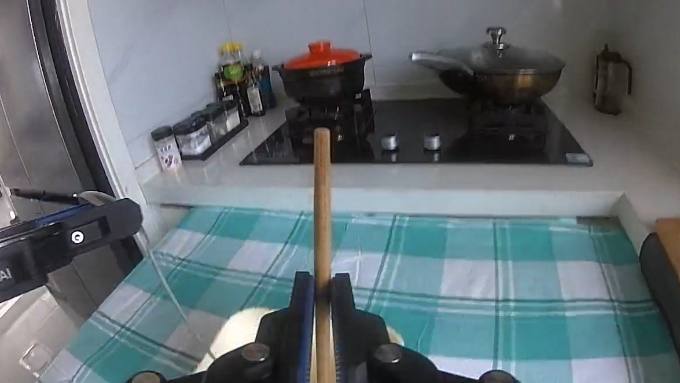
1. Tell me if the red-lidded pot would slide into a 10 inches opening without touching the sides. Yes or no?
yes
